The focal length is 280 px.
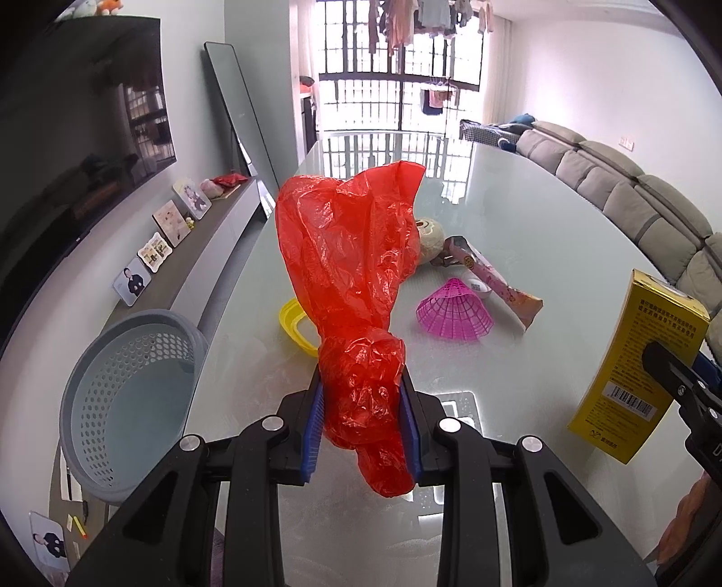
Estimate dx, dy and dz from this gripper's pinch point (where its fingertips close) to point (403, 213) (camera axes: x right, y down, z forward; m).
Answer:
(0.021, -0.078, 0.000)

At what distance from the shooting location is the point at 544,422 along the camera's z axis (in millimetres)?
175

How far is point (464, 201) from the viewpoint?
1.525ft

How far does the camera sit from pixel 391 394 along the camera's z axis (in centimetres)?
9.6

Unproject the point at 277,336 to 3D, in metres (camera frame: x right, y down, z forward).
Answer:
(-0.076, 0.031, 0.245)

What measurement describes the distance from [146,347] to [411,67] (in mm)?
4173

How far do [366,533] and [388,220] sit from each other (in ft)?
0.604

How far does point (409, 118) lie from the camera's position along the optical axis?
3251mm

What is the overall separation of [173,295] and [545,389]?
1.021 metres

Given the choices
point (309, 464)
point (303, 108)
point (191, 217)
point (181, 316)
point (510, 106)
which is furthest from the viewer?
point (510, 106)

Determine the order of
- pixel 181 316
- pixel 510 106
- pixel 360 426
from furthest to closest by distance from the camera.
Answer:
pixel 510 106 → pixel 181 316 → pixel 360 426

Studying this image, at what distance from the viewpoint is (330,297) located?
4.23 inches

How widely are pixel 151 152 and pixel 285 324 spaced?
3.888 ft

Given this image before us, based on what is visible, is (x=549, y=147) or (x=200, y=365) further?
(x=549, y=147)

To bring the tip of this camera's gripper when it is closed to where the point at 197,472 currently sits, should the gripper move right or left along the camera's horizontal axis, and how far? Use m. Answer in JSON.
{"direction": "left", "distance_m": 0.041}

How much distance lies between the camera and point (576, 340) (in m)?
0.234

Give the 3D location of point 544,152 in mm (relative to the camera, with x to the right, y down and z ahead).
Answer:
(1754, -1423, 1927)

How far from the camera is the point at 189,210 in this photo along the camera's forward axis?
1.135m

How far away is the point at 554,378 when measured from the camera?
20.5 cm

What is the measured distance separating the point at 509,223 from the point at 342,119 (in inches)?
146.86

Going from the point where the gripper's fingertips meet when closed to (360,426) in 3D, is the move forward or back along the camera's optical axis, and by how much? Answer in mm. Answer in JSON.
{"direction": "back", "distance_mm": 41}

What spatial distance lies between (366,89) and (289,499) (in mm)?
4158

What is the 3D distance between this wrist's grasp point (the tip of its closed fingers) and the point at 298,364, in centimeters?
10.8

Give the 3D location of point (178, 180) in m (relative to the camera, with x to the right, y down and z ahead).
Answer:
(-0.924, -0.614, 1.083)

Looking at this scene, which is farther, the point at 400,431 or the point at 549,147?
the point at 549,147

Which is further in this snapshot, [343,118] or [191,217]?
[343,118]

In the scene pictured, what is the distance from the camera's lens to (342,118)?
10.578ft
